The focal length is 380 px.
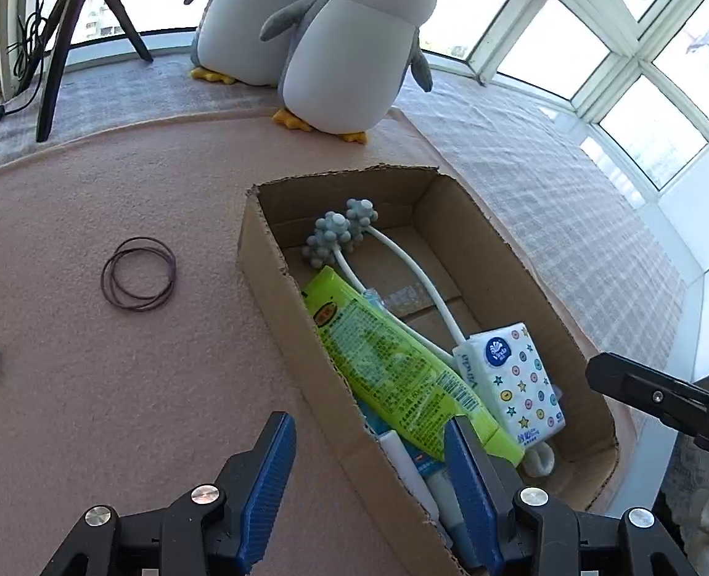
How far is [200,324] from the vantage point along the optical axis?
21.8cm

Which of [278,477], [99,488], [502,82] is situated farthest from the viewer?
[502,82]

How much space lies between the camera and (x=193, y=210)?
26.4cm

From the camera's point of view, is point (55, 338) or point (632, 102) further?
point (632, 102)

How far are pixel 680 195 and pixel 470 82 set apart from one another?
3.062ft

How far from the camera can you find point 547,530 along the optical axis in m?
0.056

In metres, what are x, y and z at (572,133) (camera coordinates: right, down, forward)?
(0.619, -0.462, 0.904)

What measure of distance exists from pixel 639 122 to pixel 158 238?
1583 mm

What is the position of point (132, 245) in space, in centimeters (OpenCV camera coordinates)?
(-15.4, -3.3, 23.1)

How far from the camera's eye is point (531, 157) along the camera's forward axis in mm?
599

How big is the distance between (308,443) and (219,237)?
15.4cm

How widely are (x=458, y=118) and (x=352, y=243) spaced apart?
0.413 meters

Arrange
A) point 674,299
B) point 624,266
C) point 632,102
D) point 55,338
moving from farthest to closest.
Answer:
point 632,102, point 674,299, point 624,266, point 55,338

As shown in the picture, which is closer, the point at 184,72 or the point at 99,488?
the point at 99,488

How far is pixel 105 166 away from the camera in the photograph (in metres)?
0.258

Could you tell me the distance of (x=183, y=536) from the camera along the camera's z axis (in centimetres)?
5.7

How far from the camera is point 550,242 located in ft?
1.457

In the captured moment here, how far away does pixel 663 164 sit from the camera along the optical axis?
102.1cm

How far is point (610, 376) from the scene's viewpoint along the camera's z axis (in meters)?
0.142

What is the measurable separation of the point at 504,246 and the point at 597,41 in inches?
47.56

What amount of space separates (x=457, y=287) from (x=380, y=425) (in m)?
0.156

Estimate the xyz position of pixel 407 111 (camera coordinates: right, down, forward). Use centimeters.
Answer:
(7.3, -25.3, 49.9)

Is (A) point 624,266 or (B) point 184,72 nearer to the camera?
(B) point 184,72
